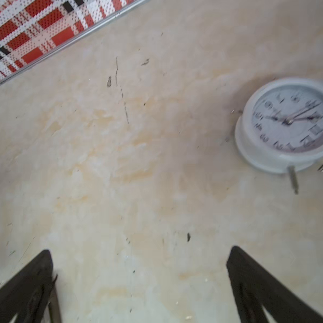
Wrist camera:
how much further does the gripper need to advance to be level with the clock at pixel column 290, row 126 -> 107 millimetres.
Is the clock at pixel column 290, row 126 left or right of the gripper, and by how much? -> 150 millimetres right.
